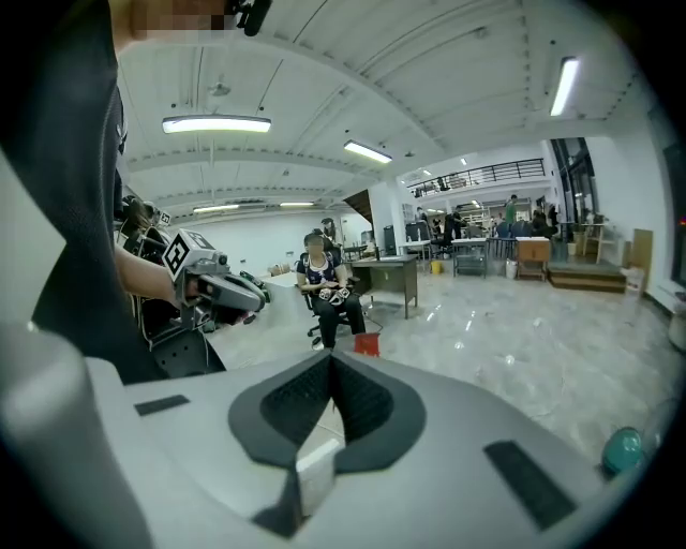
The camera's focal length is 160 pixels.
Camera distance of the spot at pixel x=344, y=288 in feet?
~4.8 ft

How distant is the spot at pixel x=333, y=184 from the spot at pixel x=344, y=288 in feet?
~13.5 ft

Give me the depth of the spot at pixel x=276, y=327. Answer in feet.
~7.6 ft

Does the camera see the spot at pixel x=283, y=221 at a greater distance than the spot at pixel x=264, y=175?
Yes

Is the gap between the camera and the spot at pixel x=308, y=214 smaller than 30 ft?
Yes

